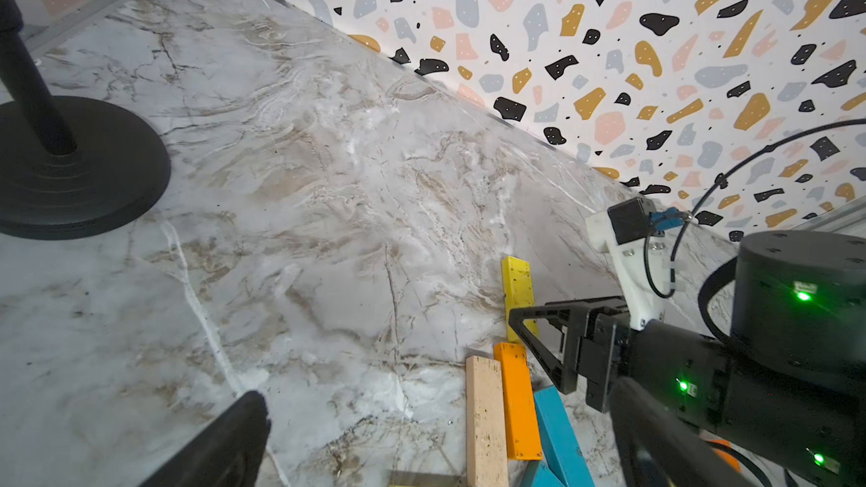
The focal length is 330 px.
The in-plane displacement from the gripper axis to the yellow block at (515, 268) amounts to 3.9 inches to the right and 4.9 inches down.
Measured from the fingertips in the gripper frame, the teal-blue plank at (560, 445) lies 4.5 inches to the right, 7.9 inches down and 4.2 inches forward.
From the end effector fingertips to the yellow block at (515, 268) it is 11.3 inches.
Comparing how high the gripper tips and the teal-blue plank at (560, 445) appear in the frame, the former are higher.
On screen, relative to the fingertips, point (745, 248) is higher.
